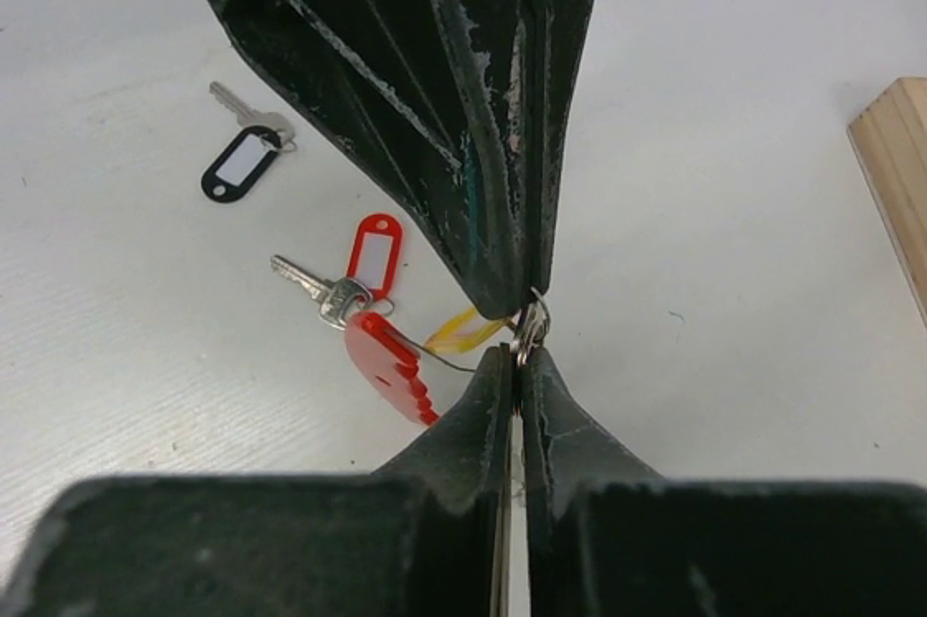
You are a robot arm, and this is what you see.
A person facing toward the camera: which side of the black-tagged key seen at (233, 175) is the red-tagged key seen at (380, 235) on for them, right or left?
left
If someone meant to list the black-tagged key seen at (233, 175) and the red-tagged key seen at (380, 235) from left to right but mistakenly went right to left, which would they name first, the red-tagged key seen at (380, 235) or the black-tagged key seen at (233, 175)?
the red-tagged key
